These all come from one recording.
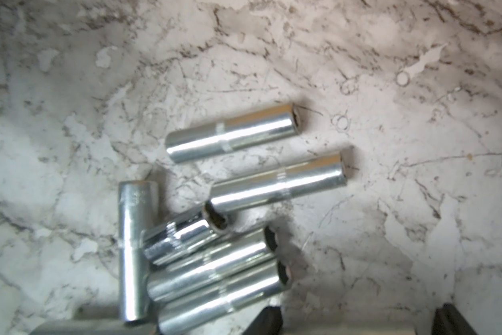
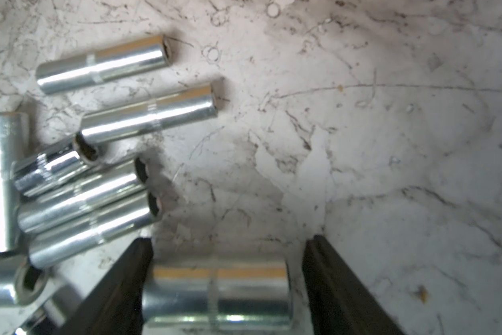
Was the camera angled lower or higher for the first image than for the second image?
higher

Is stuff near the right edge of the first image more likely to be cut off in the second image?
no

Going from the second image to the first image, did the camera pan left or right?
left

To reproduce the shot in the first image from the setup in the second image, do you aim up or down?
up

